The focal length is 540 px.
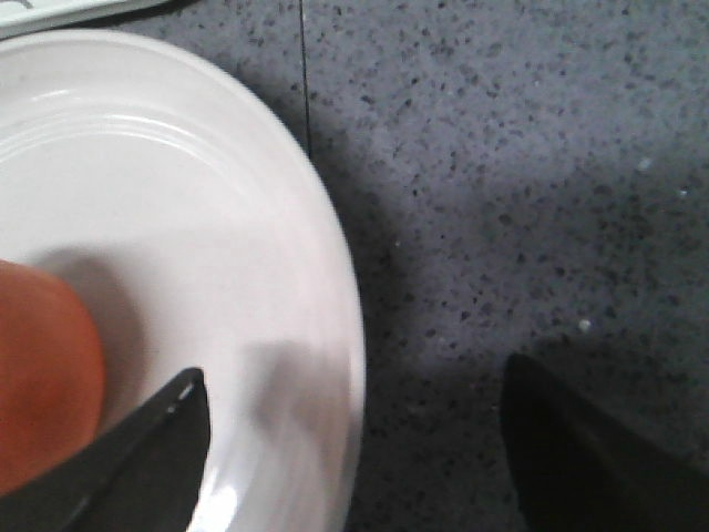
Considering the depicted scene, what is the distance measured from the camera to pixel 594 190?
5.43 inches

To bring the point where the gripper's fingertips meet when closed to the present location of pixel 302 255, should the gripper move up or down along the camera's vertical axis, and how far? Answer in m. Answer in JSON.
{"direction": "up", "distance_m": 0.031}

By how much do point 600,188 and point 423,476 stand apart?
83mm

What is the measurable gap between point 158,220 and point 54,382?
5.5 cm

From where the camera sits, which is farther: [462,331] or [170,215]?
[170,215]

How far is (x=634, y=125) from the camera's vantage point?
0.14 metres

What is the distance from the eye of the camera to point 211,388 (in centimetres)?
14.3

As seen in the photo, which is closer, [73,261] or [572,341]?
[572,341]

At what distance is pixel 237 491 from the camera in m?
0.13

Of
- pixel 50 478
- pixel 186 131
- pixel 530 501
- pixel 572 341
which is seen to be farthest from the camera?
pixel 186 131

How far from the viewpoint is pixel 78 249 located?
16.7 cm

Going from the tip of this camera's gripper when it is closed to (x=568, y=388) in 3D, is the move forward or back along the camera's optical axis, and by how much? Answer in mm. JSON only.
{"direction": "back", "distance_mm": 19}

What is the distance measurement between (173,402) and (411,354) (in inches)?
2.46

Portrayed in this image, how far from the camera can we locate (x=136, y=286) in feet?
0.52

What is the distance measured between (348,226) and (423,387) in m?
0.05

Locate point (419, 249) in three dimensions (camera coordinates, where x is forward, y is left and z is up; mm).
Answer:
(144, -18, 1)

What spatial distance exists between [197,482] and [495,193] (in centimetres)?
9.8

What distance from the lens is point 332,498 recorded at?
0.353ft

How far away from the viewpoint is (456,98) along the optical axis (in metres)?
0.15

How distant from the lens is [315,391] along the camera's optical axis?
12.4cm

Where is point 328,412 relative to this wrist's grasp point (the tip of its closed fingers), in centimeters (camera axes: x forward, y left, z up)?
(0.1, 0.8, -0.2)

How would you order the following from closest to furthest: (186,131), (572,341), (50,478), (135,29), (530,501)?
(50,478), (530,501), (572,341), (186,131), (135,29)

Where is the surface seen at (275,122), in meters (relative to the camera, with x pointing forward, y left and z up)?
(0.131, 0.018, 0.031)

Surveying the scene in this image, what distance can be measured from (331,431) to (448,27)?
118 mm

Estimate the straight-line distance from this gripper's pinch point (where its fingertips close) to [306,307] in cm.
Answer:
2.8

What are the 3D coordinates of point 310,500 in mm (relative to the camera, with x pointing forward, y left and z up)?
(114, 8, -51)

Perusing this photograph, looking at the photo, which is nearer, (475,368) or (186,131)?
(475,368)
